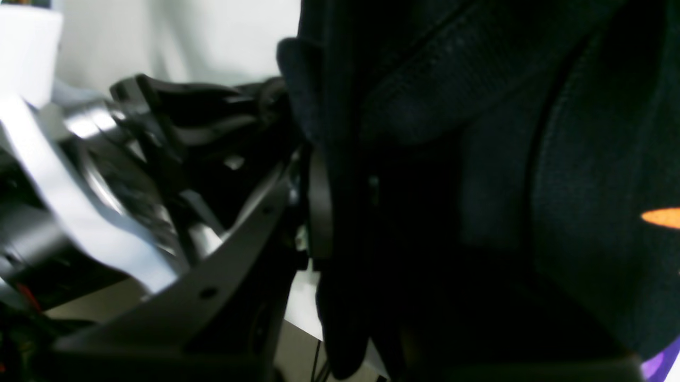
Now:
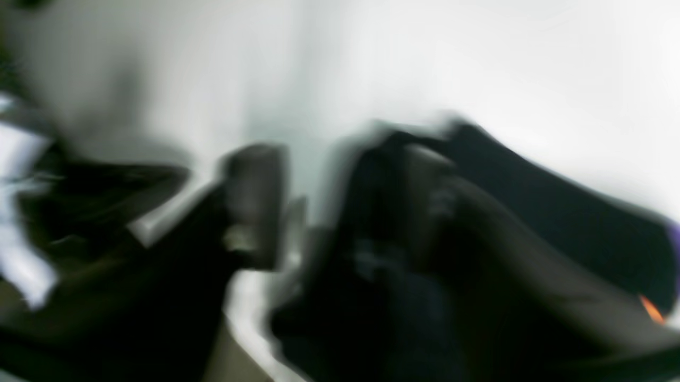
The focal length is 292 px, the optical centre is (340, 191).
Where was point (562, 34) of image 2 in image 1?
out of view
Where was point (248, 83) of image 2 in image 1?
[131, 22]
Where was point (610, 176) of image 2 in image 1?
out of view
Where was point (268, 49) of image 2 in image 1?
out of view
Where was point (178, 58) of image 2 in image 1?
[67, 35]
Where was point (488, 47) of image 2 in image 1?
out of view
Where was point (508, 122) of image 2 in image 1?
out of view
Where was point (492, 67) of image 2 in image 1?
out of view
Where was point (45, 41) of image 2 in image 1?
out of view
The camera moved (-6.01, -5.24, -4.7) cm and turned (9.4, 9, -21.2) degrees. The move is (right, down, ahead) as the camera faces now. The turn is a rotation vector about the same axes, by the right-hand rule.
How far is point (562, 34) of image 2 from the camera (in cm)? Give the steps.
In image 1: out of view, so can't triangulate
Depth by eye ≈ 20.1 cm
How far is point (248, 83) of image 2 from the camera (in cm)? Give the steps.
In image 1: (131, 22)
Lens distortion: small
Without the rotation = (131, 22) rotated by (-9.4, -9, 21.2) degrees = (152, -5)
Shift in x = 152 - 248 = -96 px
Pixels from centre = 152 - 340 = -188 px
Depth = (focal length × move right - pixels from centre × move ahead) / shift = (292 × (-6.01) - (-188) × (-4.7)) / (-96) = (-1754.92 - 883.6) / (-96) = -2638.52 / (-96) = 27.5 cm
